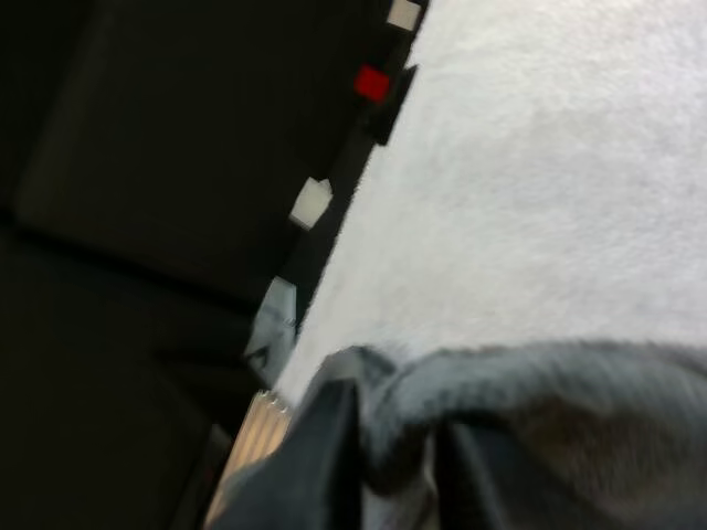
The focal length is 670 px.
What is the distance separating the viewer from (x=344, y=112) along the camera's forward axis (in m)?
1.071

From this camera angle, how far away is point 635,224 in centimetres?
34.0

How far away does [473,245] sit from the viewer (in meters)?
0.429

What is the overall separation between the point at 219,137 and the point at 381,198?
54.7cm

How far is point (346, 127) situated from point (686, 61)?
770 mm

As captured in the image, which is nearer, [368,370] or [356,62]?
[368,370]

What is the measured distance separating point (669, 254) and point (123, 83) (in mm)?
807

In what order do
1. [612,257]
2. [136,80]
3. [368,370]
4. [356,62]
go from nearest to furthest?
[612,257]
[368,370]
[136,80]
[356,62]

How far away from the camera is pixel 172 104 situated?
0.961m

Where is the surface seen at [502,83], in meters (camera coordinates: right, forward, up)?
(0.096, 0.463, 0.132)

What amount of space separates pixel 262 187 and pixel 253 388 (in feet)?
1.266

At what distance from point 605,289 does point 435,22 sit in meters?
0.313

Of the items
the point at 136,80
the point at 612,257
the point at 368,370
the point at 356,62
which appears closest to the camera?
the point at 612,257

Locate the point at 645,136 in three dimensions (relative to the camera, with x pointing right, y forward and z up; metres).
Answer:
(0.148, 0.355, 0.073)

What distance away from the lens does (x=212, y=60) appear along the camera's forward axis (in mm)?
956

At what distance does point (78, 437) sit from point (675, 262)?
95.3cm

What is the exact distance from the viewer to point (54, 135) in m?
0.921

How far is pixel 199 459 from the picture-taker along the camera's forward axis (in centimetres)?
113.3

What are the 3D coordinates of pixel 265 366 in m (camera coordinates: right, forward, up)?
(-0.153, 1.072, -0.144)

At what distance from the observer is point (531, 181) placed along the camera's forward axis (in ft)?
1.340

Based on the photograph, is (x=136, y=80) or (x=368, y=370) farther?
(x=136, y=80)

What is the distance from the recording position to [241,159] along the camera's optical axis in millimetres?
1036
